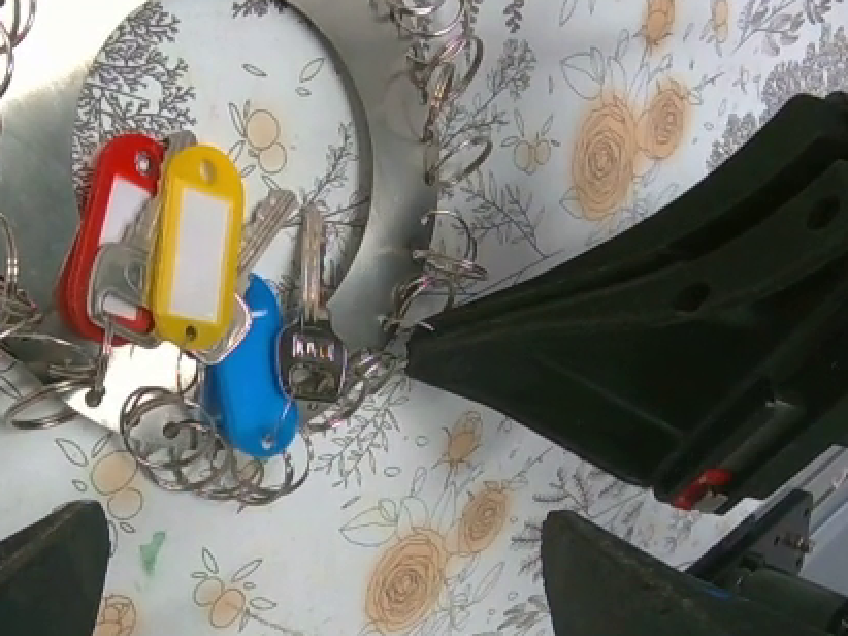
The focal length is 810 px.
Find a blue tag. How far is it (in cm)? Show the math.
Pixel: (246, 399)
Opposite edges: (204, 376), (275, 363)
Span in pixels = √((275 − 204)² + (376 − 363)²) = 72 px
True span ≈ 1.9 cm
Distance from the camera = focal length × true span / span in pixels = 810 × 1.9 / 72 = 21.4 cm
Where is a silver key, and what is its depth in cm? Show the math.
Pixel: (310, 352)
Opposite edges: (301, 235), (317, 409)
Span in pixels = √((317 − 301)² + (409 − 235)²) = 175 px
True span ≈ 4.8 cm
Distance from the camera = focal length × true span / span in pixels = 810 × 4.8 / 175 = 22.2 cm
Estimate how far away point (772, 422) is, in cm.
20.6
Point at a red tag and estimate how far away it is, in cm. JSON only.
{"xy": [126, 172], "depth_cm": 18.3}
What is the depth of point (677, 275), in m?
0.20
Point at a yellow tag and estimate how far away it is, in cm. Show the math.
Pixel: (194, 263)
Opposite edges: (185, 347), (208, 148)
Span in pixels = √((208 − 185)² + (347 − 148)²) = 200 px
True span ≈ 4.8 cm
Distance from the camera = focal length × true span / span in pixels = 810 × 4.8 / 200 = 19.4 cm
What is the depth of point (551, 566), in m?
0.14
